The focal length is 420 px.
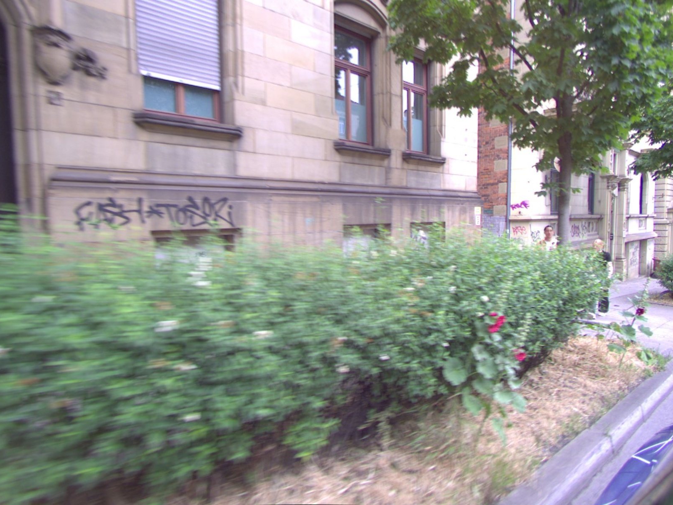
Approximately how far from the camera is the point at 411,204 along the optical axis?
7565 millimetres

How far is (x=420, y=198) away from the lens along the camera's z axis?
7752 millimetres

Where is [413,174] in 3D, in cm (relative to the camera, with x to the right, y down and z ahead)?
(140, -137, 774)

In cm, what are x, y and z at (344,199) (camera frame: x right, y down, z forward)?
(12, -78, 642)

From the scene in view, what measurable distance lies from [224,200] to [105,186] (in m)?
1.35

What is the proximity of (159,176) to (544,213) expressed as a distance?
10.4 meters

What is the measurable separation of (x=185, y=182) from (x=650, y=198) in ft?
76.4

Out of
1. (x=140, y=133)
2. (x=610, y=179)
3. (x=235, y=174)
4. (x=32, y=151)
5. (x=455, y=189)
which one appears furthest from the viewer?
(x=610, y=179)

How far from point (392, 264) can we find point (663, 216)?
27.7 meters

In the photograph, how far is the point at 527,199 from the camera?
11.5 metres

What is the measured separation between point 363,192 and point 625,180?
49.7 ft

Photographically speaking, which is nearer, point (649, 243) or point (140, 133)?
point (140, 133)

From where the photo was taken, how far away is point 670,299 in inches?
430

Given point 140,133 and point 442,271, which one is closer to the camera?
point 442,271

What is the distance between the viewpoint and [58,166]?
12.6 ft

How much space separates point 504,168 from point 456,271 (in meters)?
10.2

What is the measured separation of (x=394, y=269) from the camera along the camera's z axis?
2511 mm

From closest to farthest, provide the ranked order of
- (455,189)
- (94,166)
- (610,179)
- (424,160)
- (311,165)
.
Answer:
(94,166)
(311,165)
(424,160)
(455,189)
(610,179)

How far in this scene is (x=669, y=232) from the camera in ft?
78.3

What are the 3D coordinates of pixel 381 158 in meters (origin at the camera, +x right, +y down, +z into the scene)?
(0.75, -1.53, 7.09)

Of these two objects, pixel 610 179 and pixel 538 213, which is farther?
pixel 610 179

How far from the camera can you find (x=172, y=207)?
14.9 feet

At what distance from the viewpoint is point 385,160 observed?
719cm
